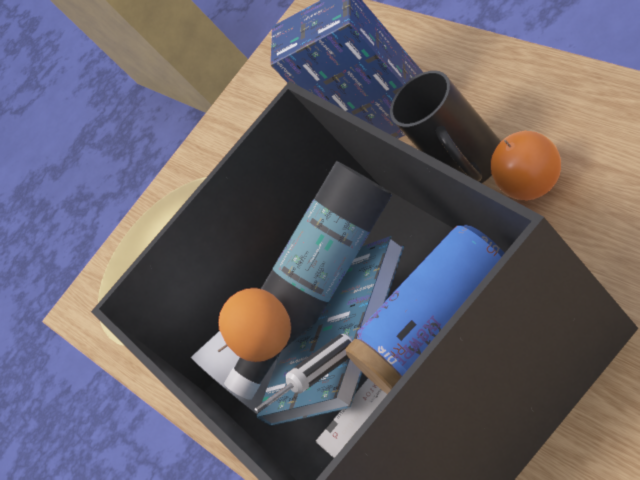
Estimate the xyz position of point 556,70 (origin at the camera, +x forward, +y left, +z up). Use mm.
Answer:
(1487, -241, 173)

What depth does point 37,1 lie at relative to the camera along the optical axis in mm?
3962

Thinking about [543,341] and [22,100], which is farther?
[22,100]

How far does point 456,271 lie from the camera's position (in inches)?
48.26

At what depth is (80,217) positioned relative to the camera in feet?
10.523

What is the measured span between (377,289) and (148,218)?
0.491 m

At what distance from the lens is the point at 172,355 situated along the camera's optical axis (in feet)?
4.868

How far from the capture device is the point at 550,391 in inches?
47.62

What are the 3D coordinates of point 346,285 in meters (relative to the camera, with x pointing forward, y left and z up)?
(1.354, -0.025, -0.042)

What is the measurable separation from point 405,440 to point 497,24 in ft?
5.590

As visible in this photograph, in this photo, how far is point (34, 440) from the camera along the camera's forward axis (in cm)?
284.3

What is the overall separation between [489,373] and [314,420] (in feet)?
0.930

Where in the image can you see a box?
[344,59]

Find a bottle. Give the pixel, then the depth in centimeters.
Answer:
(316, 260), 131.8 centimeters

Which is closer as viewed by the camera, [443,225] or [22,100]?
[443,225]

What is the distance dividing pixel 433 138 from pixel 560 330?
0.292m

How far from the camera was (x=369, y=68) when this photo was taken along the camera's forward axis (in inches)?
59.00

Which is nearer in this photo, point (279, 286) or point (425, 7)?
point (279, 286)

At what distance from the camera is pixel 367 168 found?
1509 millimetres
